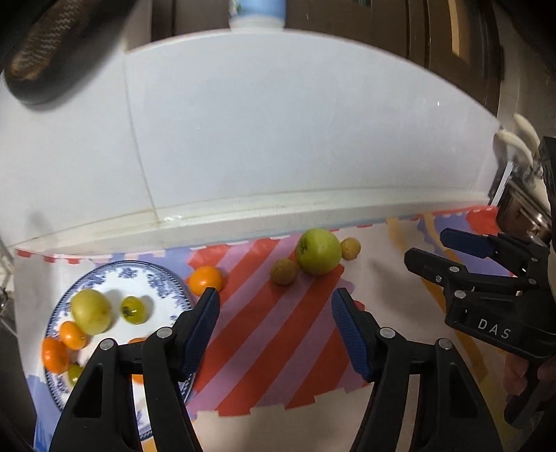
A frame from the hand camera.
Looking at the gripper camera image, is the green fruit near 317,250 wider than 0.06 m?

no

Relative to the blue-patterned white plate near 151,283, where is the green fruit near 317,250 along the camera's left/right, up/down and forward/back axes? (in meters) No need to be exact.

0.18 to the right, 0.04 up, 0.00 forward

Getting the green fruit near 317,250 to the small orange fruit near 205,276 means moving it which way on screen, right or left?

left

